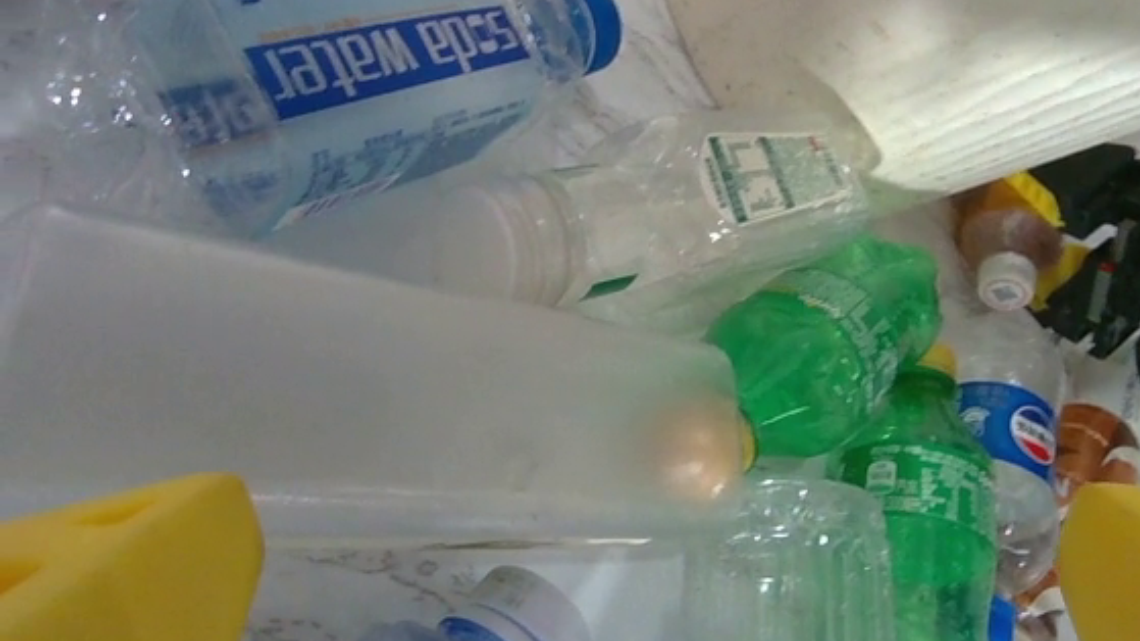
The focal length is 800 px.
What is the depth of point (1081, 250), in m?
0.465
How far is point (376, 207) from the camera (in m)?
0.230
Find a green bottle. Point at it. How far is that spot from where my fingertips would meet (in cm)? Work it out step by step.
Where the fingertips would meet: pixel (657, 521), depth ≈ 9.5 cm
Green bottle: pixel (818, 346), depth ≈ 27.0 cm
Forward = object depth - fingertip depth = 27.0 - 9.5 = 17.5 cm
Right of the fingertips ≈ 5.6 cm
Down from the fingertips ≈ -0.5 cm
Distance = sqrt(forward^2 + right^2 + down^2) = sqrt(17.5^2 + 5.6^2 + (-0.5)^2) = 18.4 cm
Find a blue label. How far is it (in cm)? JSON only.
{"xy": [1008, 417], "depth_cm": 36.0}
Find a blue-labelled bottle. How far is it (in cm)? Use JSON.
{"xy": [233, 90], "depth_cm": 15.7}
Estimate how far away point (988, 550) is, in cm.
29.3
